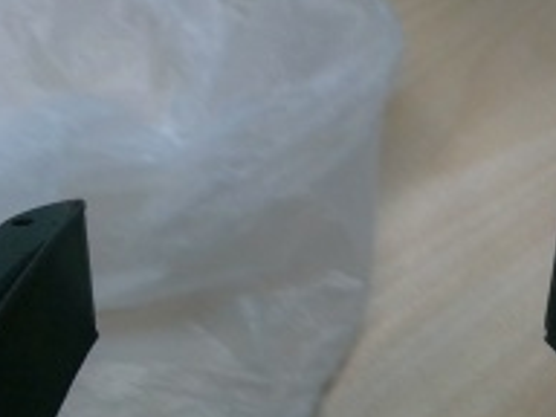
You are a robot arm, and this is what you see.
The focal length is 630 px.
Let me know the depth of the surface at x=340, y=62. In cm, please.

Somewhere near 18.9 cm.

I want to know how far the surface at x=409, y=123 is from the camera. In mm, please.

That's 176 mm.

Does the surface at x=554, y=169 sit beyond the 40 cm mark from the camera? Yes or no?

No.

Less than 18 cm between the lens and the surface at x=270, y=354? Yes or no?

Yes.

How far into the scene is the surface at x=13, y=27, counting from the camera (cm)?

19.8 cm or so.

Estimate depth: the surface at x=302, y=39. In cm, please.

The surface at x=302, y=39 sits about 19.5 cm away.

